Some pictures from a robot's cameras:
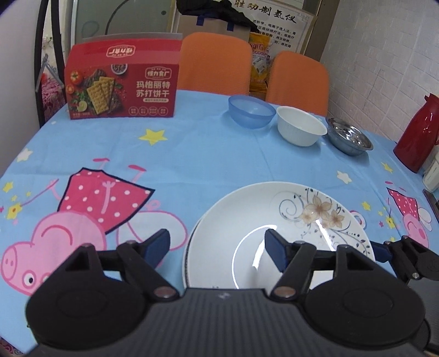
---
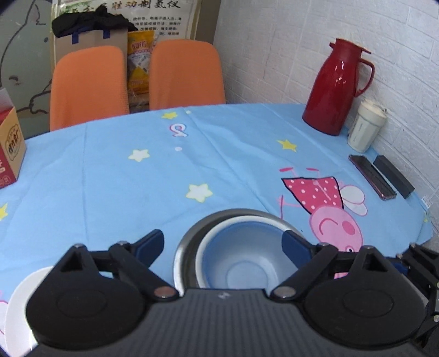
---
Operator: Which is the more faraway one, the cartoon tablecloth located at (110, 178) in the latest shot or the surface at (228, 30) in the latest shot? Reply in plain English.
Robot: The surface at (228, 30) in the latest shot lies farther out.
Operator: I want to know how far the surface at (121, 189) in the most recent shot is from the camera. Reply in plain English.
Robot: The camera is 10.6in from the surface at (121, 189) in the most recent shot.
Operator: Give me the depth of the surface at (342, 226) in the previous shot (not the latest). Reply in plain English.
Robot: 7.1in.
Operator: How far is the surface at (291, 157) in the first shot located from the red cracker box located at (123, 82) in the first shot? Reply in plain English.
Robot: approx 13.0in
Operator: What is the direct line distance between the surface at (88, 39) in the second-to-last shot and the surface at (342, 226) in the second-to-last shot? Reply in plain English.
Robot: Estimated: 20.9in.
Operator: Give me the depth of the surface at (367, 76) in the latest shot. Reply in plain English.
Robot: Approximately 17.6in.
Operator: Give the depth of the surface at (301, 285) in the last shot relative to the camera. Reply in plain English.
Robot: I'd say 2.5in.
